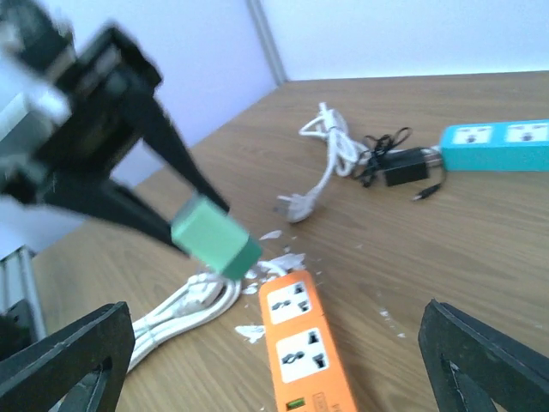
**Question:** Not the length, the width: how wide is the black adapter at (405, 166), in cm?
**Answer:** approximately 5.0 cm

**Question:** distance from camera to the green plug, in cm?
**Answer:** approximately 17.1 cm

**Question:** Estimate the distance between the camera and the orange power strip at (310, 379). In cm, please.
**Answer:** approximately 22.5 cm

